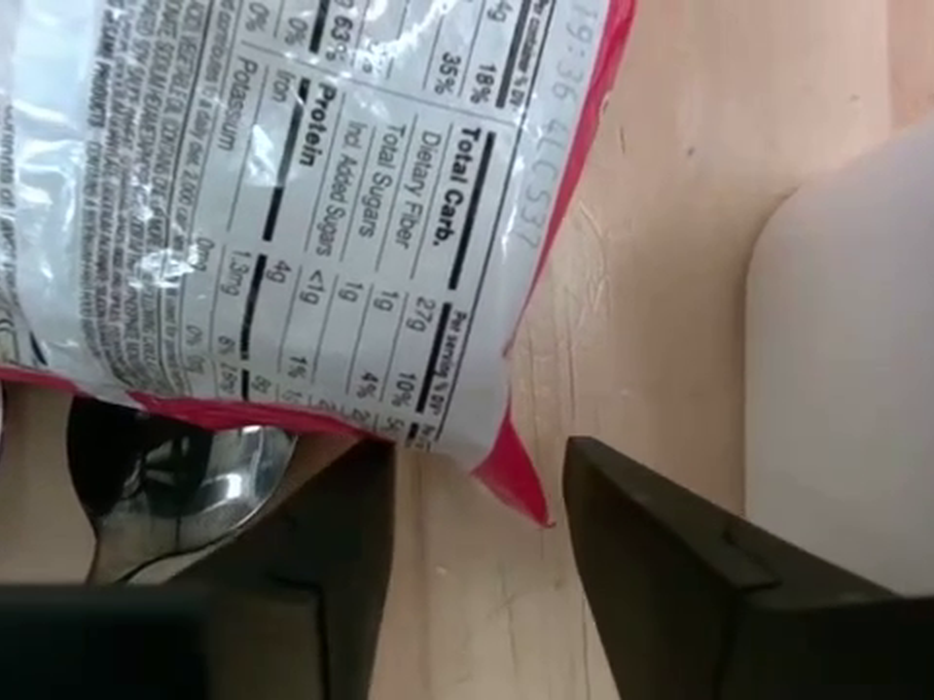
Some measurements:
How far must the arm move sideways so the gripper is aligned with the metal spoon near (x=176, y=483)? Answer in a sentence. With respect to the gripper tips, the lateral displacement of the metal spoon near (x=176, y=483) is 0.055 meters left.
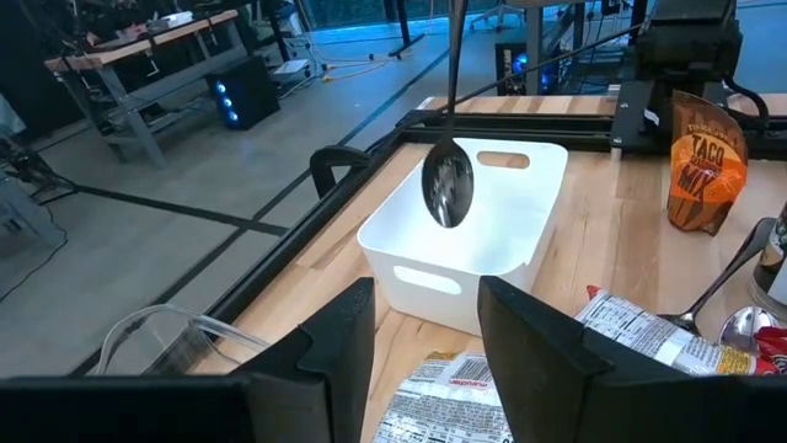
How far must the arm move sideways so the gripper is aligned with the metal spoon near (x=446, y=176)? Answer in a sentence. With respect to the gripper tips, the lateral displacement of the metal spoon near (x=446, y=176) is 0.027 meters right.
